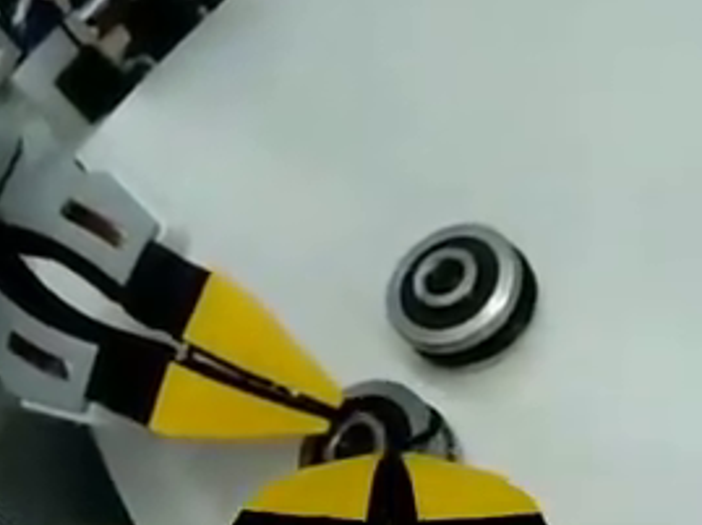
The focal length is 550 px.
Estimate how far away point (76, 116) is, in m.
3.27
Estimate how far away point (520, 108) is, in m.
0.22
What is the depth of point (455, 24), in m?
0.29
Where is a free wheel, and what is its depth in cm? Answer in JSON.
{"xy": [463, 293], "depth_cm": 14.8}
